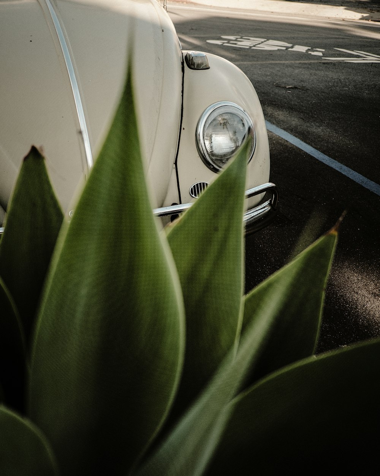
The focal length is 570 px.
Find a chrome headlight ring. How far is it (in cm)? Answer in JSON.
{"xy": [223, 134], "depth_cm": 153.7}
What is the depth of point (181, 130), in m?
1.565
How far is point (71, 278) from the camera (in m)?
0.720
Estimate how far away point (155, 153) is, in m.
1.511
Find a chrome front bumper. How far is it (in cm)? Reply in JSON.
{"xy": [250, 215], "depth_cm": 158.3}
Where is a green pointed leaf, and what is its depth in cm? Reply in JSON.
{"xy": [211, 276], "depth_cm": 77.9}
